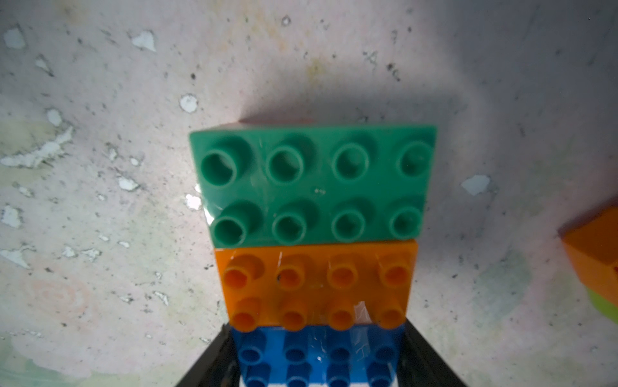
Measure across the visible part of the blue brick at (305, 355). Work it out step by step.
Real size ≈ 5.9 cm
Endpoints: (237, 355), (399, 355)
Apparent size = 399 - 237 = 162 px
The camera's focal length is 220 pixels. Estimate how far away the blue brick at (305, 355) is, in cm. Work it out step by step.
Depth = focal length * real size / apparent size = 220 * 5.9 / 162 = 8.0 cm
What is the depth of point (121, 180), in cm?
9.6
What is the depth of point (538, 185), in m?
0.10
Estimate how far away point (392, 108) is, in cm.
8.5
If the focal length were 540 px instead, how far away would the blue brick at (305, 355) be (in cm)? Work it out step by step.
Depth = focal length * real size / apparent size = 540 * 5.9 / 162 = 19.7 cm
